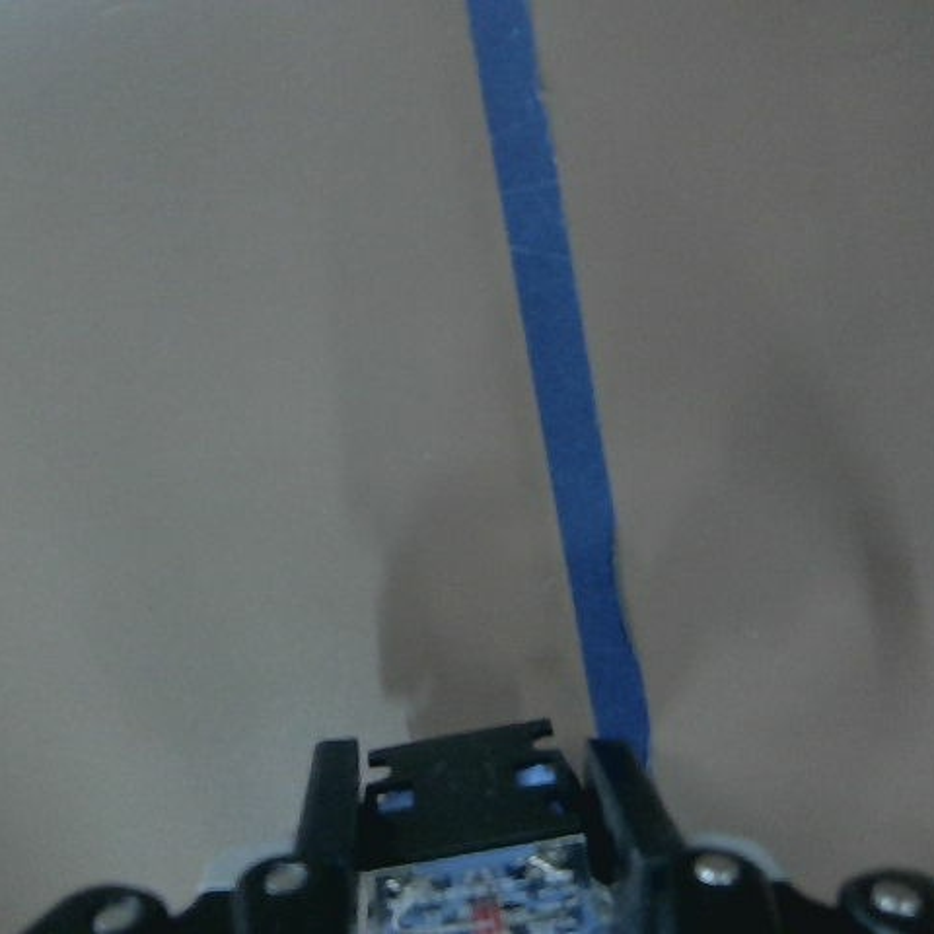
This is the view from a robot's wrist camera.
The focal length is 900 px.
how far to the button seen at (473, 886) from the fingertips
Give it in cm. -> 2.5 cm
